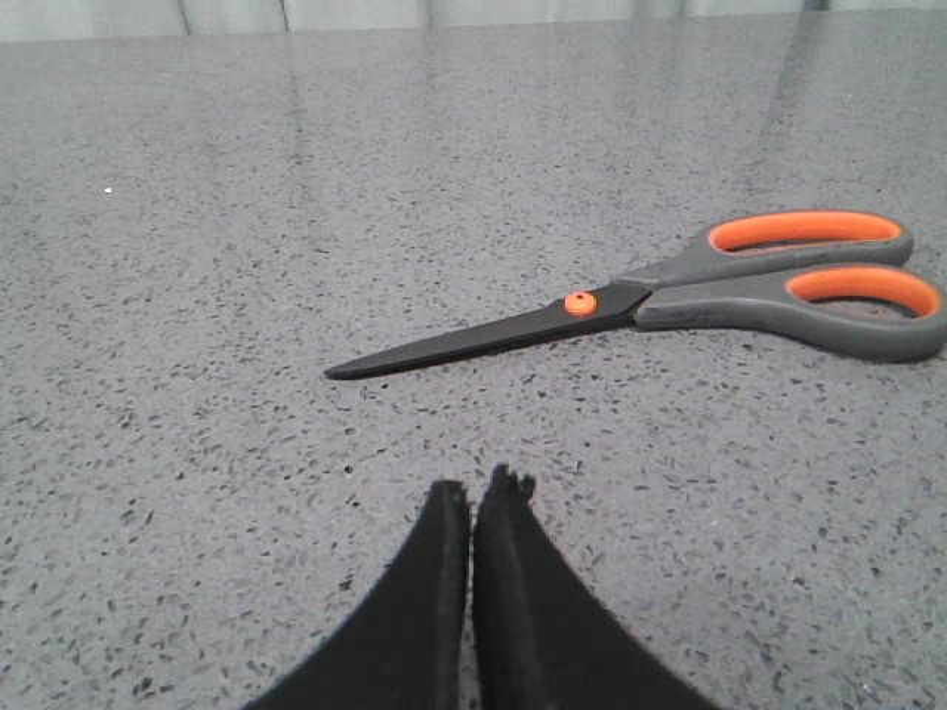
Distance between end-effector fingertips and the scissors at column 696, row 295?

Distance is 140 mm.

